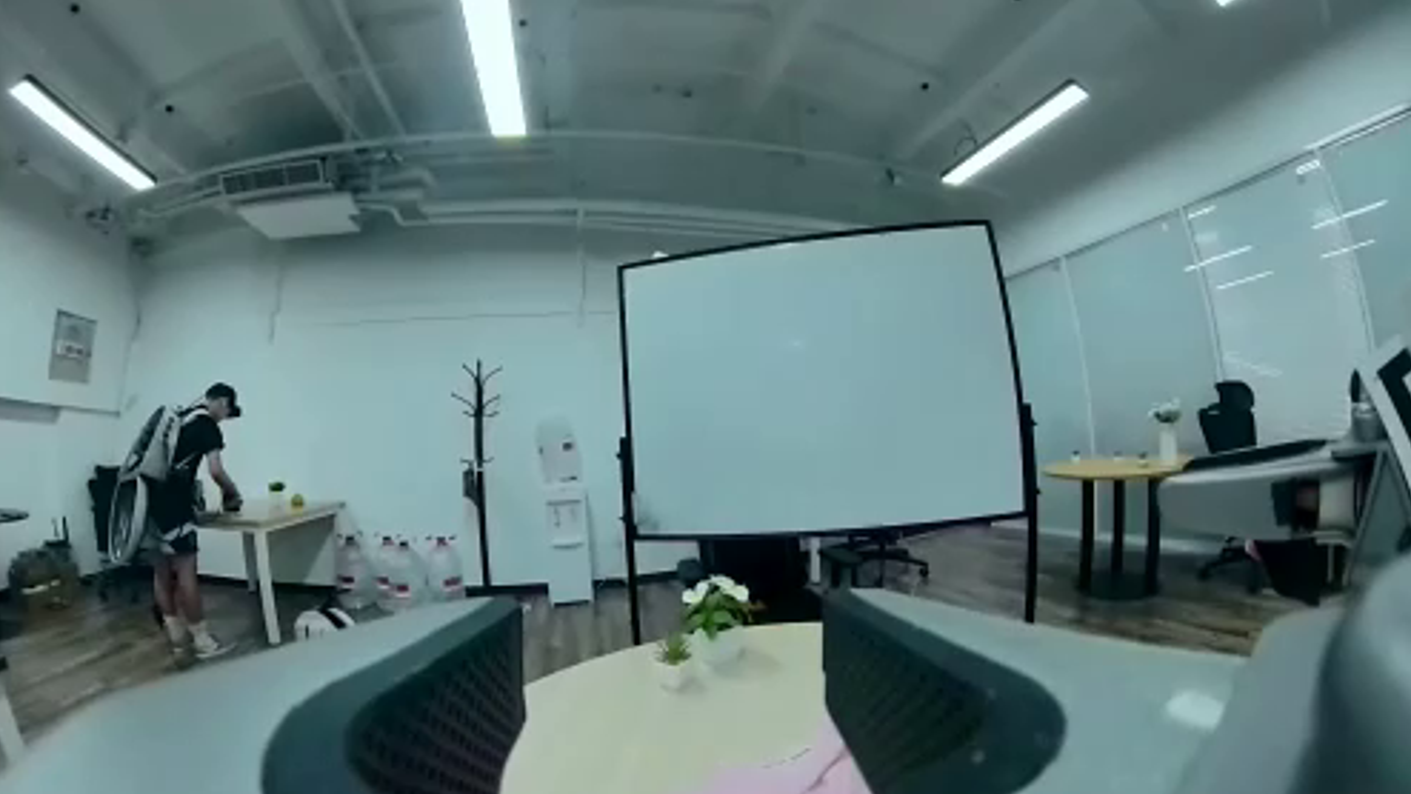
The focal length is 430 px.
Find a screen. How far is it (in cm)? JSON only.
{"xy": [818, 378], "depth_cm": 122.0}
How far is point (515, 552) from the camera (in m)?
2.846
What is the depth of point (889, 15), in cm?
216.1
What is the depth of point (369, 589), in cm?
252.0
